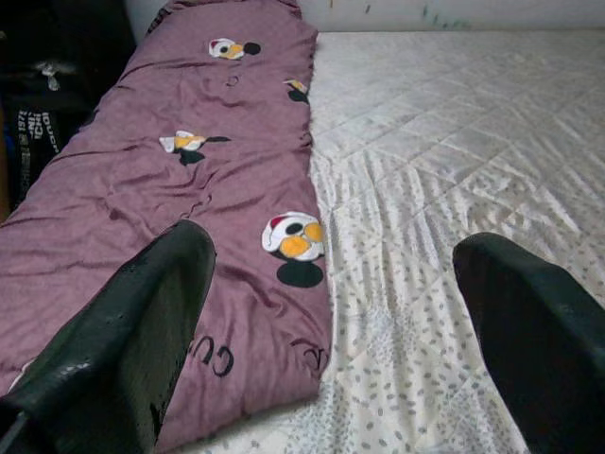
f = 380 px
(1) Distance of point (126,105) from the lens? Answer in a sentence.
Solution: Point (126,105) is at a depth of 0.840 m.
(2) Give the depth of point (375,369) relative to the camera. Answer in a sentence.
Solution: The scene depth at point (375,369) is 0.406 m.
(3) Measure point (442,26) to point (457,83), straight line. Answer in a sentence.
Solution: Point (457,83) lies at a distance from point (442,26) of about 0.461 m.
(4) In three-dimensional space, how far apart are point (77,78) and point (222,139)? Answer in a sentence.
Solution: distance from point (77,78) to point (222,139) is roughly 0.617 m
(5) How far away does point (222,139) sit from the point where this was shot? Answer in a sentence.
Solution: Judging by eye, point (222,139) is 0.727 m from the camera.
